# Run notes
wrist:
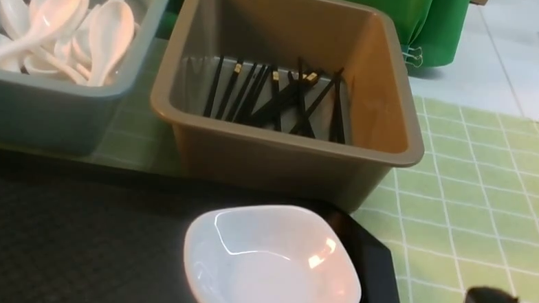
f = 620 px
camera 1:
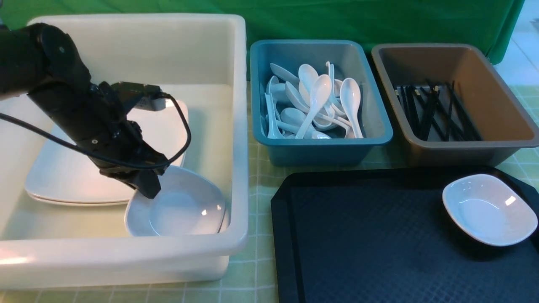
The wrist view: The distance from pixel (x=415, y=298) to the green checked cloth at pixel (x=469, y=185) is 19.0 cm.
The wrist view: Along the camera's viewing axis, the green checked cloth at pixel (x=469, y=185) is 64.1 cm out.
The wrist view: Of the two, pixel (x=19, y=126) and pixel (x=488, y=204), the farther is pixel (x=488, y=204).
